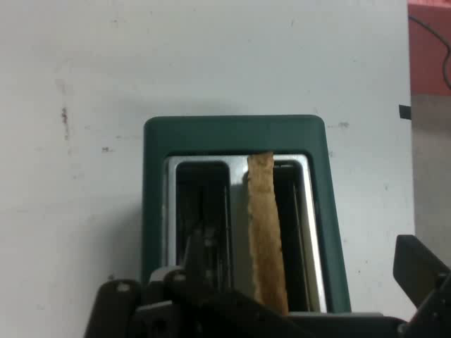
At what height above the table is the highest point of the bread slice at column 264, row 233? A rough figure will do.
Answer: 21 centimetres
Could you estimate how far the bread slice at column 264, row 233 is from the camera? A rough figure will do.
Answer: 22 centimetres
